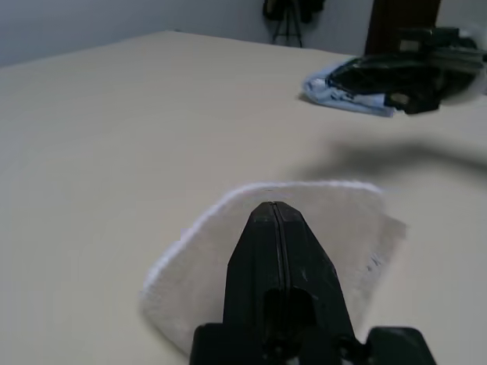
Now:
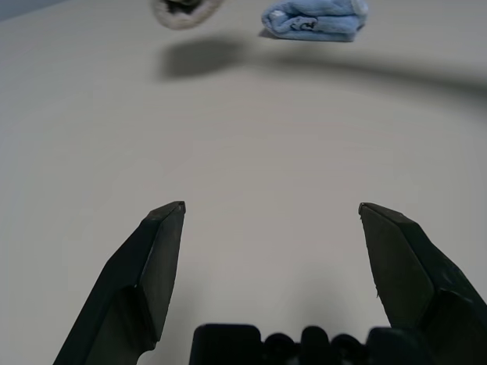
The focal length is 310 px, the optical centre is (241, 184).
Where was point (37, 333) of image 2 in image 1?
out of view
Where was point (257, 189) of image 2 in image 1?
hidden
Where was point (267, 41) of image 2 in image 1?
[306, 106]
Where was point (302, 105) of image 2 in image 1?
[338, 181]
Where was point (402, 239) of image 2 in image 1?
on the gripper
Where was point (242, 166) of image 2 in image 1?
hidden
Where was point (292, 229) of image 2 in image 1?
hidden
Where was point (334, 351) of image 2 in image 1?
on the gripper
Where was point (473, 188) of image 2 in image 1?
out of view
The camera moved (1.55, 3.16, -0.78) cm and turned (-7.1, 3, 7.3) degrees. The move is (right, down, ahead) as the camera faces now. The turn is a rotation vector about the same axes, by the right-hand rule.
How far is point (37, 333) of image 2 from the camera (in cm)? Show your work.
Same point in image 1: out of view, so can't triangulate
Depth ~ 18.2 cm
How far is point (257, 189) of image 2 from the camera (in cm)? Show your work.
Same point in image 1: hidden, so can't triangulate
Depth ~ 24.7 cm
